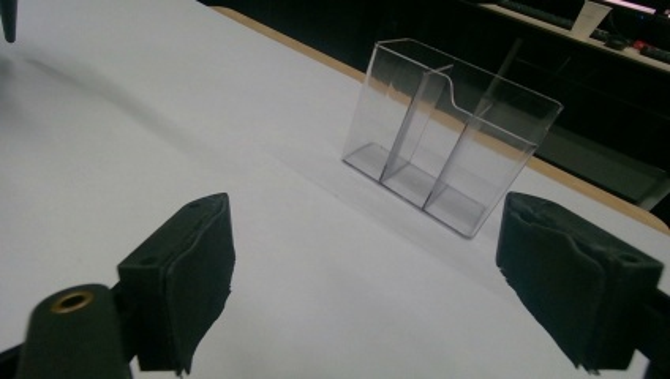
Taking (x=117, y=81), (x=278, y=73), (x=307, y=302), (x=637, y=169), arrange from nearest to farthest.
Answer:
(x=307, y=302), (x=117, y=81), (x=278, y=73), (x=637, y=169)

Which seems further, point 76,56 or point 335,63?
point 335,63

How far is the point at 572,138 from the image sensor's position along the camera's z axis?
1.492m

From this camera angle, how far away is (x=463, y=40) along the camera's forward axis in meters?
1.556

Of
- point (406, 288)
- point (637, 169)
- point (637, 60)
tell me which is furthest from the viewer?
point (637, 169)

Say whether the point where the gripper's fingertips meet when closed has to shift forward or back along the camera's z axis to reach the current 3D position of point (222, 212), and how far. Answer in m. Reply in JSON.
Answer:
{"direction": "back", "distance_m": 0.028}

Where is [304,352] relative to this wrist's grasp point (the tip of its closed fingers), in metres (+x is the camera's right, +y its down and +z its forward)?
(-0.023, 0.071, 0.049)

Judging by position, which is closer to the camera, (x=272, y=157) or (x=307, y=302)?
(x=307, y=302)

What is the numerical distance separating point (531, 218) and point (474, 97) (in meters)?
0.211

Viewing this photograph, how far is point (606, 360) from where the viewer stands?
2.55 inches

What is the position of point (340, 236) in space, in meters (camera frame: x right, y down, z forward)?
(0.004, 0.031, 0.230)

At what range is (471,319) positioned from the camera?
7.94 inches

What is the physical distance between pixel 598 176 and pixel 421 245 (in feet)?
5.435

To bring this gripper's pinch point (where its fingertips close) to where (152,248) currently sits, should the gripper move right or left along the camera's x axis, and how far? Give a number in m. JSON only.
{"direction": "left", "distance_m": 0.044}

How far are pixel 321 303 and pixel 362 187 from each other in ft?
0.389

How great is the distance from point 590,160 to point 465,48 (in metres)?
0.737

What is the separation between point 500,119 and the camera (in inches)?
10.11

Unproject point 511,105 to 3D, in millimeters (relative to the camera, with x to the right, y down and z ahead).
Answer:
(129, -62, 249)

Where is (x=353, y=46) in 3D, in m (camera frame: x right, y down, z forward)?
(0.092, -0.703, 1.686)

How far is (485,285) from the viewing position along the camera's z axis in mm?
227

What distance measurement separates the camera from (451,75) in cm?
27.2

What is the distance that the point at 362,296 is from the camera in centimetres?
19.6

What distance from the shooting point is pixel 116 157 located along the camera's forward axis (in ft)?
0.762

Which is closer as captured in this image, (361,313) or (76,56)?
(361,313)

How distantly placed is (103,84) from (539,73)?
66.83 inches

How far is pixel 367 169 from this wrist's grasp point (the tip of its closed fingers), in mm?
181

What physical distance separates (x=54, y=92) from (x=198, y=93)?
0.362 feet
